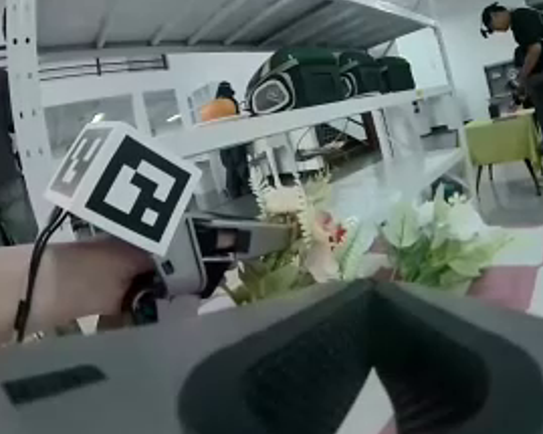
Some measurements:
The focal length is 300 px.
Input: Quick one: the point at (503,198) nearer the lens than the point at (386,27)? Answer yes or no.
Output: No.
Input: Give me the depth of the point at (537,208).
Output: 1.63m.
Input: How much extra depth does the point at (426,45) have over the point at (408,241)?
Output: 3.60m.
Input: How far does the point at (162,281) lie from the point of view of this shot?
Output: 0.22m.
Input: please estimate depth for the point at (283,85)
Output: 0.98m.
